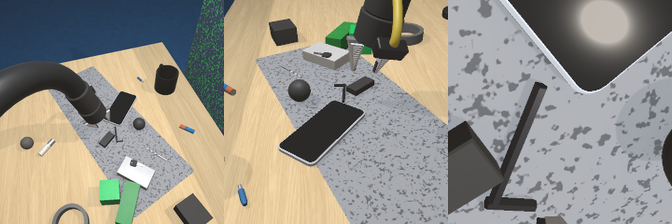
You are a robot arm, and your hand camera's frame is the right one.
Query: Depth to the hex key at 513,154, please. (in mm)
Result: 156 millimeters.
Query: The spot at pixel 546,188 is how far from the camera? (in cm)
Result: 18.1 centimeters.
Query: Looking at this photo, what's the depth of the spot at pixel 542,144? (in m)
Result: 0.166 meters.
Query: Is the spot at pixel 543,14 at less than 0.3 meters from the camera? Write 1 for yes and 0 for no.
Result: 1
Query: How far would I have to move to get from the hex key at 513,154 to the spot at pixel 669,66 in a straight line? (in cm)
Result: 7.5 centimeters.
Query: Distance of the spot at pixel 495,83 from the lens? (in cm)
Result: 14.2 centimeters.
